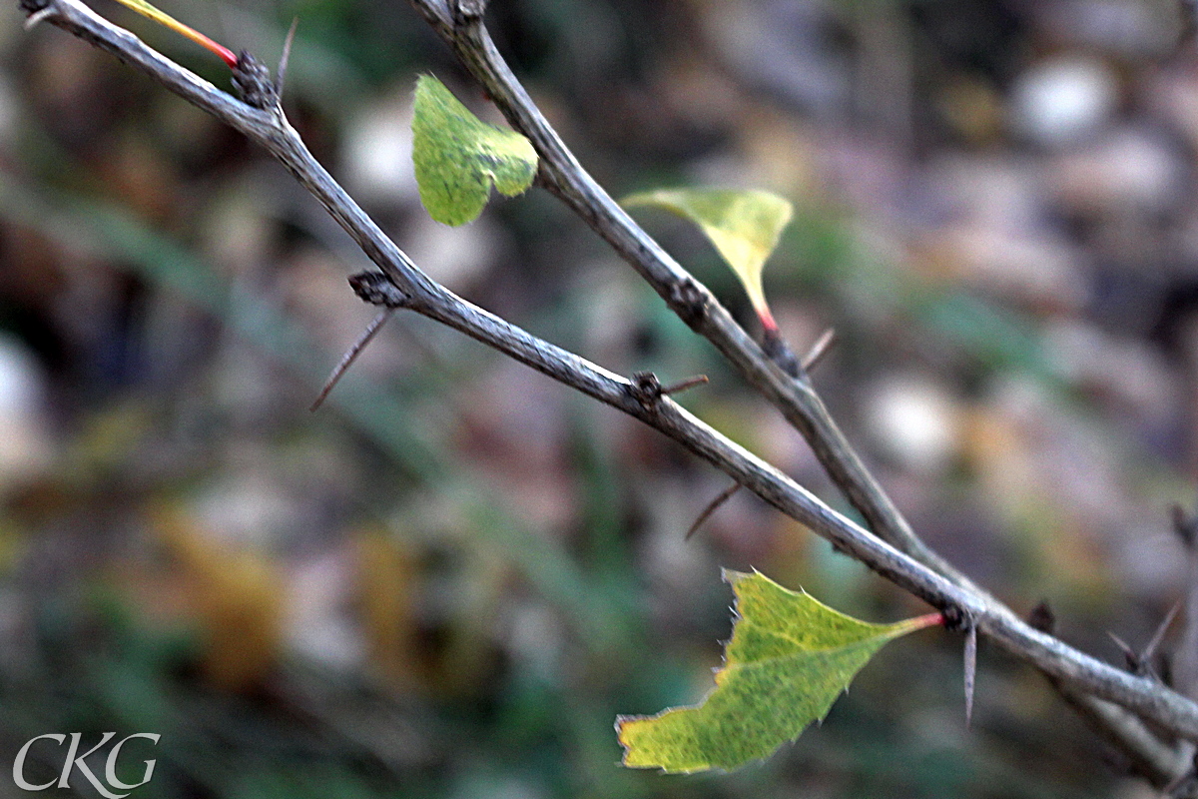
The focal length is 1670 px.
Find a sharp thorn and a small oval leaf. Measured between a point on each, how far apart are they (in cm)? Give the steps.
Sharp thorn: pixel (970, 670), depth: about 15.1 cm
Small oval leaf: pixel (762, 682), depth: about 14.1 cm
Offset across the image: about 2.0 cm
Depth offset = 15.1 - 14.1 = 1.0 cm
Total distance = sqrt(offset across the image^2 + depth offset^2) = sqrt(2.0^2 + 1.0^2) = 2.2 cm
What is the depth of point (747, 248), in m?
0.174
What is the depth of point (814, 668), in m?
0.143
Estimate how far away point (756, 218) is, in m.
0.176
